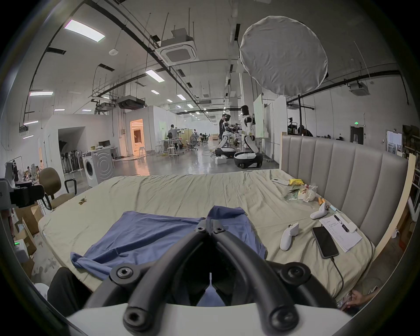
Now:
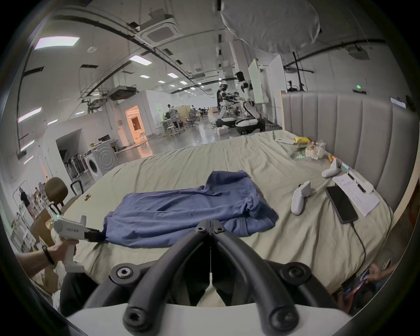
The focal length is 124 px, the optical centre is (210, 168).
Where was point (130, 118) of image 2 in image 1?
[133, 129]
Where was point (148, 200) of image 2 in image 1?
[149, 222]
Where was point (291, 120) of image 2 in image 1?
[288, 161]
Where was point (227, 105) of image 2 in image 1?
[228, 135]
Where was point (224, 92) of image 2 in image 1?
[226, 123]
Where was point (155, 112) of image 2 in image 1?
[158, 129]
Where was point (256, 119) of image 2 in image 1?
[254, 153]
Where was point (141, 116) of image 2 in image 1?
[144, 130]
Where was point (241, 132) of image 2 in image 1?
[238, 164]
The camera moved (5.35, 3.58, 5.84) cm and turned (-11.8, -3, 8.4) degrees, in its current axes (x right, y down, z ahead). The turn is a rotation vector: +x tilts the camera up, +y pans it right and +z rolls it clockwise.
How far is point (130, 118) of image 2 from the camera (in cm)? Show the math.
Match in image 1: (133, 129)
Lens distortion: too large to triangulate
Depth ≈ 634.9 cm
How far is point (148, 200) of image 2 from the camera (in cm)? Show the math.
Match in image 1: (149, 222)
Lens distortion: too large to triangulate
Depth ≈ 49.4 cm
